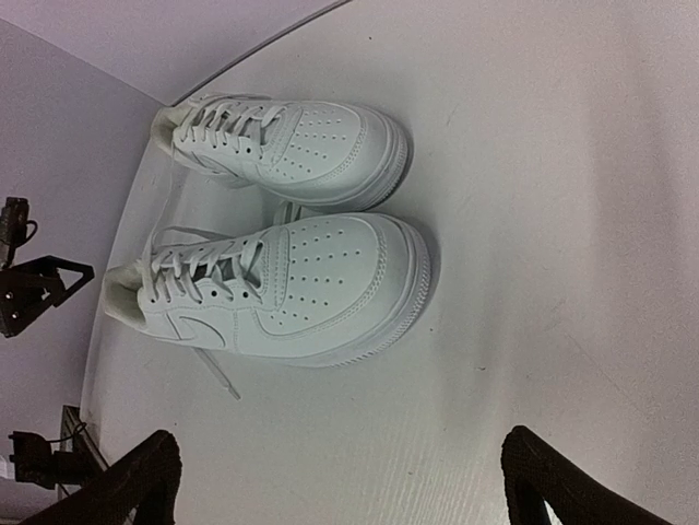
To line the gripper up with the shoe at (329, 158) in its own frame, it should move 1 cm left and 4 cm up.
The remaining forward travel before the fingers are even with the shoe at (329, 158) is 20 cm.
